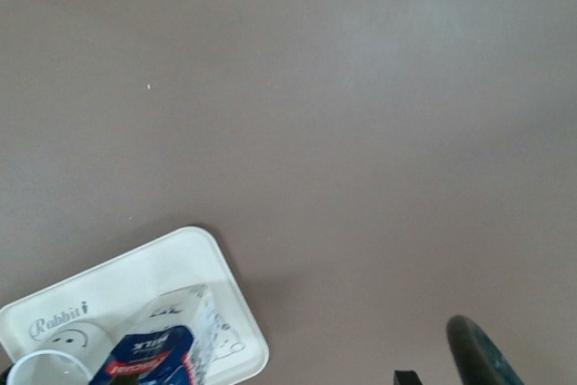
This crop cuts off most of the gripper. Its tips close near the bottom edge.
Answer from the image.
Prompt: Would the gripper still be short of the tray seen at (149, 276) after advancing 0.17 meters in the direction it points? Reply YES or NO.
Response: YES

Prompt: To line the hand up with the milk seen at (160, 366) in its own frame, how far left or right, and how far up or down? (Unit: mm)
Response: left by 104 millimeters / down by 89 millimeters

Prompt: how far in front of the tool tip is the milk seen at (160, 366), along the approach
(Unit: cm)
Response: 20.0 centimeters

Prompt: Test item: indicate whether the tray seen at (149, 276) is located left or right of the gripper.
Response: left

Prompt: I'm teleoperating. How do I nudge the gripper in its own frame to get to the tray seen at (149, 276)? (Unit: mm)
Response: left by 170 millimeters / down by 53 millimeters / forward by 379 millimeters

